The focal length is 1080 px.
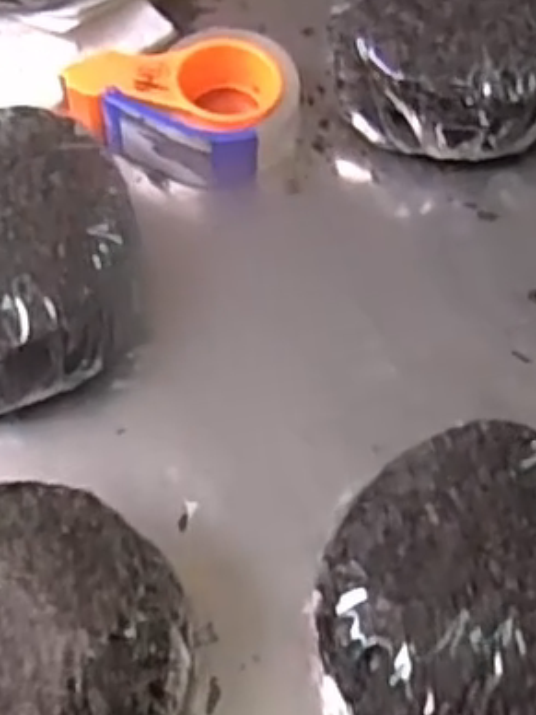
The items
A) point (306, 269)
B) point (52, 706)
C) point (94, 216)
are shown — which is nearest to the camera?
point (52, 706)

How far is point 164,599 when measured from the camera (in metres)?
0.605

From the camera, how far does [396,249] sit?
776 mm

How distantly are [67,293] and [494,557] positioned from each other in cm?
29.5

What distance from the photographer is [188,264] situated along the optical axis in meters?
0.795

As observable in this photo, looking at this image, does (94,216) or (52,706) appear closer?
(52,706)

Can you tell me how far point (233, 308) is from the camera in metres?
0.773

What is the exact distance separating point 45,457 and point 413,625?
0.895ft

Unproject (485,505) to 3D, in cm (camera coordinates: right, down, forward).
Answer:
(11.9, 8.0, 59.6)

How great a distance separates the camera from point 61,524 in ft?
1.999

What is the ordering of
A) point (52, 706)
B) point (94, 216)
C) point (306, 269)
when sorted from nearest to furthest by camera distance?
point (52, 706)
point (94, 216)
point (306, 269)

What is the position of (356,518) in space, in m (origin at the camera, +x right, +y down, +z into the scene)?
(0.050, 0.088, 0.613)

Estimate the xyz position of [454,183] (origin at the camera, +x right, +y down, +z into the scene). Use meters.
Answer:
(0.140, -0.131, 0.801)

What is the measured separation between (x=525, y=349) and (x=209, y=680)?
11.50 inches

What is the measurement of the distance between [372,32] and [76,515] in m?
0.373

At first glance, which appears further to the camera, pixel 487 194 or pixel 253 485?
pixel 487 194

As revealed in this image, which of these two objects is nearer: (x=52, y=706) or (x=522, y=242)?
(x=52, y=706)

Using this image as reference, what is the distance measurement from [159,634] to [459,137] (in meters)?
0.385

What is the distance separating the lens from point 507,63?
2.341ft

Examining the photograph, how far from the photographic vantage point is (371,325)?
749 mm

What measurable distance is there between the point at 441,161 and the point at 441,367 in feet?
0.523

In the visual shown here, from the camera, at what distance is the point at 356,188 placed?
80.4 cm

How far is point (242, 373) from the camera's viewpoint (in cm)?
74.8
